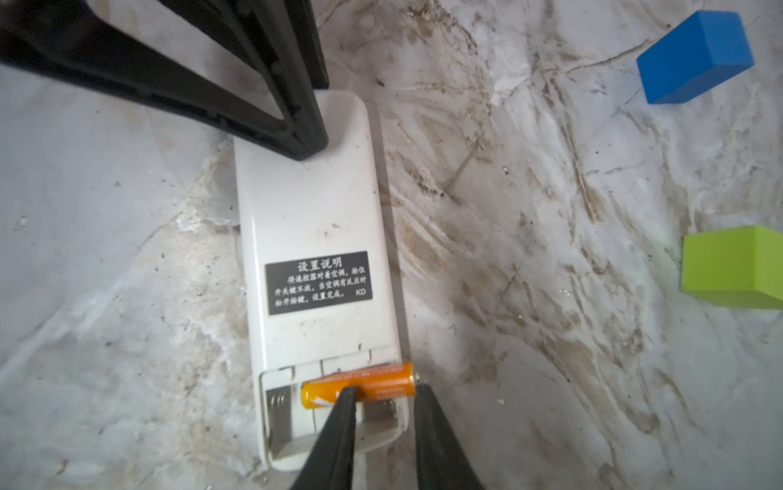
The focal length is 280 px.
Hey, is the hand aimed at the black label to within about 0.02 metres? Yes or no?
no
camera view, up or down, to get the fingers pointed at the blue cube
up
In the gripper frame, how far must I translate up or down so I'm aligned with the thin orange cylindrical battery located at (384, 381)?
0.007 metres up
